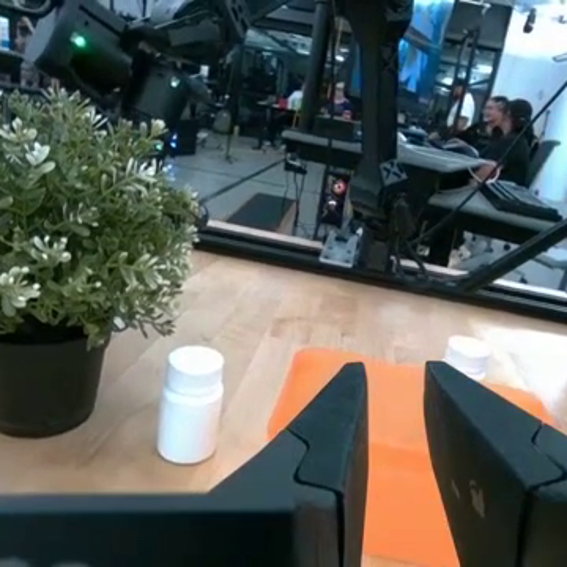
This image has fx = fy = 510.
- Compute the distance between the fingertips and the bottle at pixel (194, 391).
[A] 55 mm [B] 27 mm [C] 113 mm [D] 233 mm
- D
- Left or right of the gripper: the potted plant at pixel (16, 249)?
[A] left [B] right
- A
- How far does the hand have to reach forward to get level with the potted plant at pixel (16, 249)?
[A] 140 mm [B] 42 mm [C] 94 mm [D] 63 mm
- A
